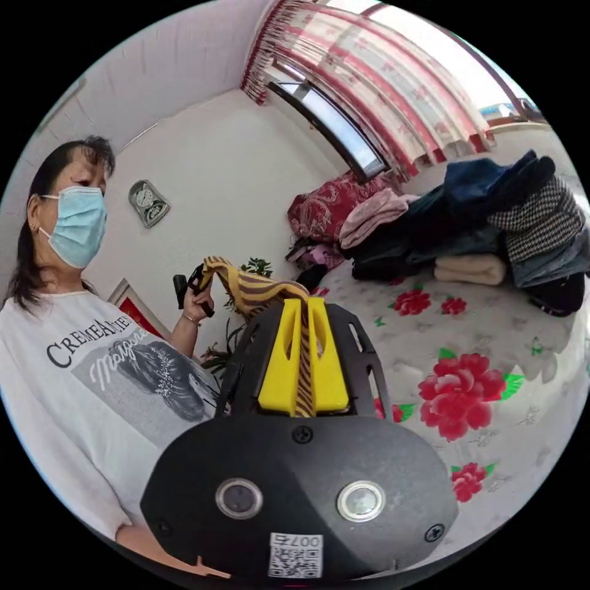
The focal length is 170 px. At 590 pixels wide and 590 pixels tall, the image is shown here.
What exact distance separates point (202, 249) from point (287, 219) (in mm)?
816

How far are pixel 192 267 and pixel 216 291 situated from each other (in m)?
0.291

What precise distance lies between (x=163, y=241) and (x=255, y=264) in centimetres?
92.1

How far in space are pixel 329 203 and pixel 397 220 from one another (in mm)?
841

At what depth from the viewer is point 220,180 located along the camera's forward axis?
1270 mm

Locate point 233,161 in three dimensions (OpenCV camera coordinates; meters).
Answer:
(-0.604, -1.346, 1.272)

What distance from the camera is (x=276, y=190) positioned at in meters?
1.451

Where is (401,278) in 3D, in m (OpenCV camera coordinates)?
(0.466, -0.100, 0.682)

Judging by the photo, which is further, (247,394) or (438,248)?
(438,248)

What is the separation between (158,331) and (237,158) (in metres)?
1.787

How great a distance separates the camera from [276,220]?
1483mm

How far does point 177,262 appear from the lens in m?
1.244

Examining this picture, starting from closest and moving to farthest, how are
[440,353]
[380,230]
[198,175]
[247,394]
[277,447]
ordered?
[277,447]
[247,394]
[440,353]
[380,230]
[198,175]

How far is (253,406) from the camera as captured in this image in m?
0.058

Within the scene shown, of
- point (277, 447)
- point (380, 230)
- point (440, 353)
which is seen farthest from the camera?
point (380, 230)

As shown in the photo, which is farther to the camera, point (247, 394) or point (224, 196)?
point (224, 196)

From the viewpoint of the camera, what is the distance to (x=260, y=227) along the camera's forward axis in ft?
4.742

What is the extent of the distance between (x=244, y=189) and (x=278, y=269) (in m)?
0.823

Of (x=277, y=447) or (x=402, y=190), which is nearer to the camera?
(x=277, y=447)

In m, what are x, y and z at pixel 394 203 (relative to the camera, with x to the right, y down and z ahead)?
(0.350, -0.350, 0.500)

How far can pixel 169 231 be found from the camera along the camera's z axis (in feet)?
3.878

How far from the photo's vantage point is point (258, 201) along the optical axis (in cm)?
141.1

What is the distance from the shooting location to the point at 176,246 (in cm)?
122.2
